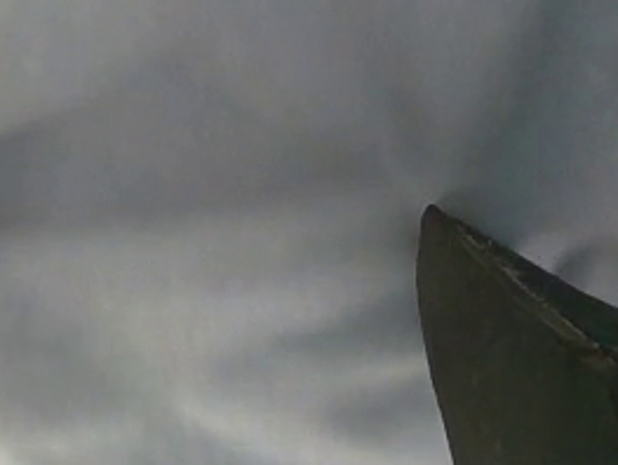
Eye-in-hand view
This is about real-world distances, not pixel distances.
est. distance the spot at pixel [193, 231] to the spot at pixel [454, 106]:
0.048 meters
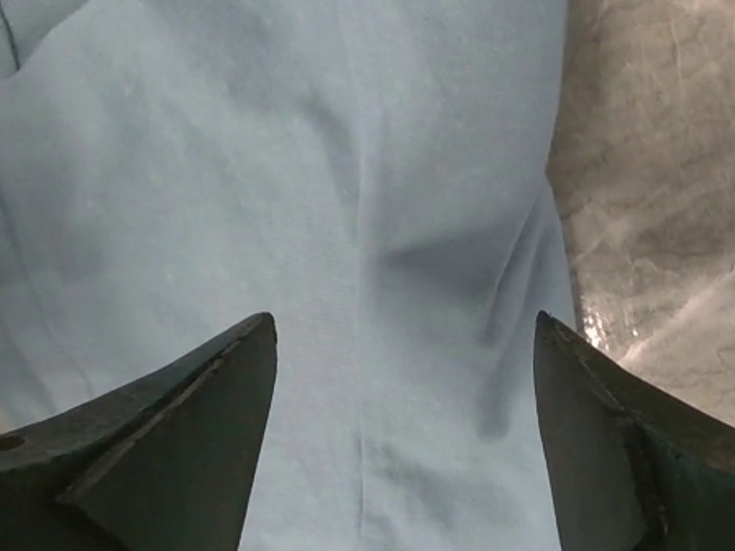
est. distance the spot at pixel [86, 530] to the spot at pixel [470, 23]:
0.124 meters
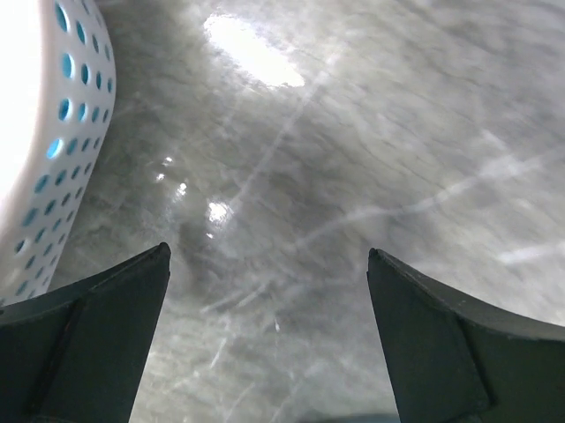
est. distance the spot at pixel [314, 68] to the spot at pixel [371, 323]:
0.126 meters
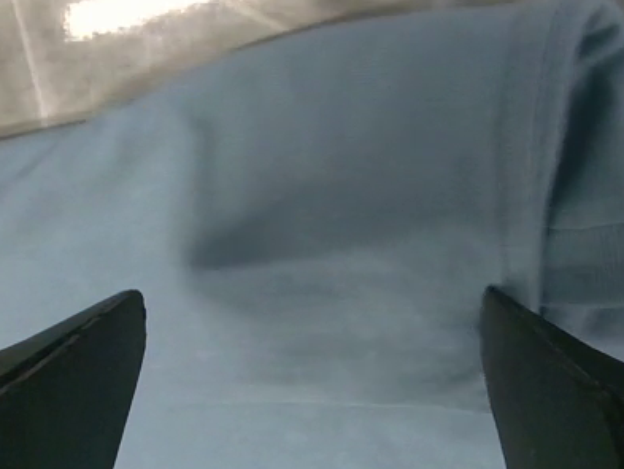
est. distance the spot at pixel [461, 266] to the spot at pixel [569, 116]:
0.041 meters
